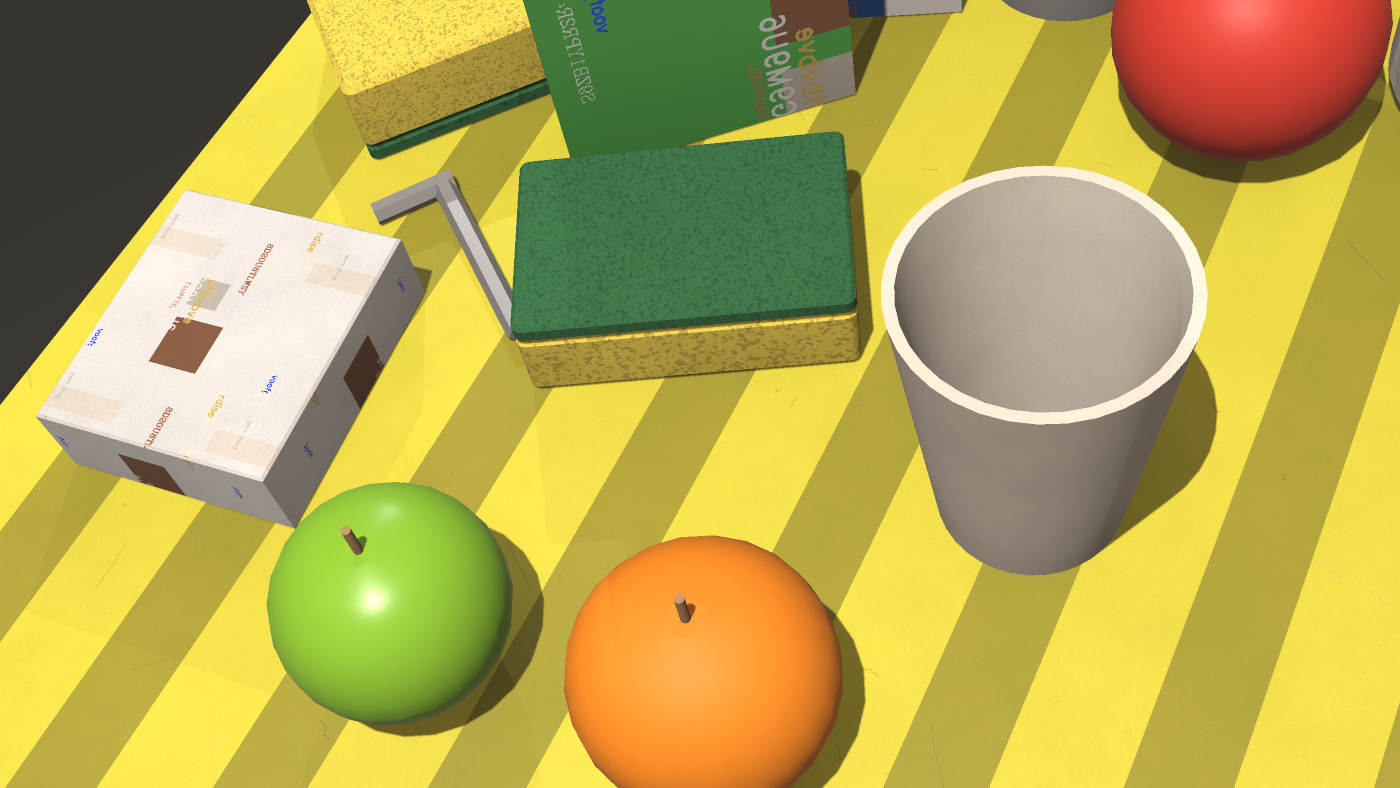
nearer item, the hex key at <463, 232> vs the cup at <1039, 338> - the cup
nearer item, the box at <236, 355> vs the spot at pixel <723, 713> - the spot at pixel <723, 713>
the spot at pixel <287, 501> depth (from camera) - 0.477 m
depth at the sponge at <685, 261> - 0.481 m
